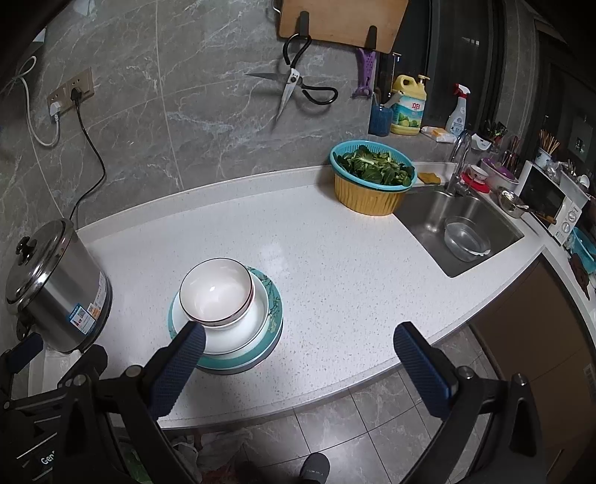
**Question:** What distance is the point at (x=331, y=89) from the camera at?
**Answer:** approx. 49.4 cm

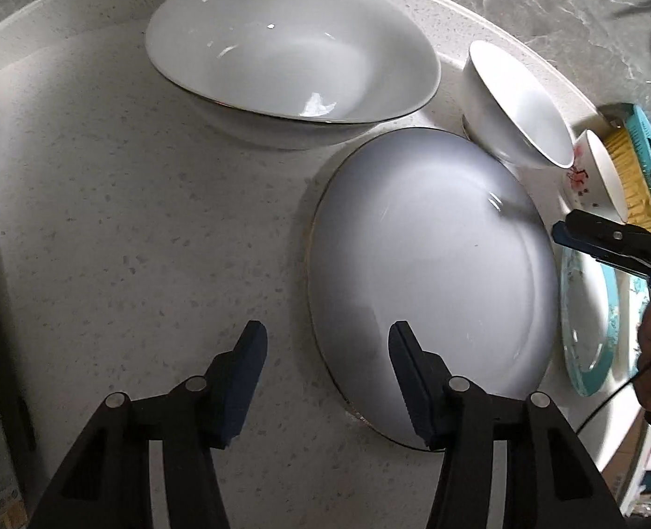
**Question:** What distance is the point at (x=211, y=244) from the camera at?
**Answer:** approx. 13.9 cm

